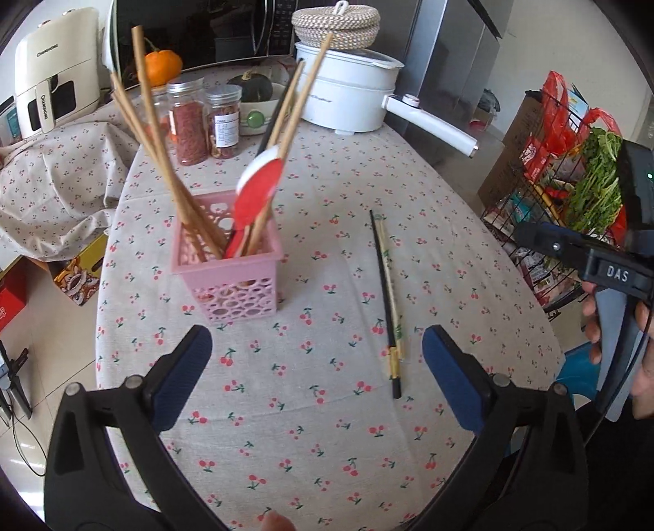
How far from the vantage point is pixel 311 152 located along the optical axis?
1.395 feet

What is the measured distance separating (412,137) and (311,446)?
788 mm

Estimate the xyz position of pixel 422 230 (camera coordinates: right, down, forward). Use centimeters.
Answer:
(15.6, -3.8, 34.5)

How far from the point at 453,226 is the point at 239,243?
13.10 inches

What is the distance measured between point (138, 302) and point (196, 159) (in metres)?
0.253

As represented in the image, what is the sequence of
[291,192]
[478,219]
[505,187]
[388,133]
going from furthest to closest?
1. [505,187]
2. [388,133]
3. [478,219]
4. [291,192]

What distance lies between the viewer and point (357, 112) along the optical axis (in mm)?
439

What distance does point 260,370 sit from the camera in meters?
0.204

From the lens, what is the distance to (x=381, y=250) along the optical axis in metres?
0.304

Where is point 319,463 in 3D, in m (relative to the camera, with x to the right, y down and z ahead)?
(0.003, 0.173, 0.158)

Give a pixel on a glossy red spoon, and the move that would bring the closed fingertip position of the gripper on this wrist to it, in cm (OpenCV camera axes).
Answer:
[257,192], offset (-3.8, -7.7, 2.8)

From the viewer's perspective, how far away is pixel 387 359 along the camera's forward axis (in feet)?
0.736

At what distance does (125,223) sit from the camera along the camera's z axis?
27.2 centimetres

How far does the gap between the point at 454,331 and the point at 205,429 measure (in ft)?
0.898

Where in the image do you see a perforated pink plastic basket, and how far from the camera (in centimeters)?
(229, 265), 15.5 centimeters

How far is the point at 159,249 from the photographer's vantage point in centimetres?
26.4

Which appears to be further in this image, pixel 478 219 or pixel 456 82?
pixel 456 82

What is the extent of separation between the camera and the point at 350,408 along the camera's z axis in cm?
19.2

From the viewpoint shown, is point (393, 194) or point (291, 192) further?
point (393, 194)
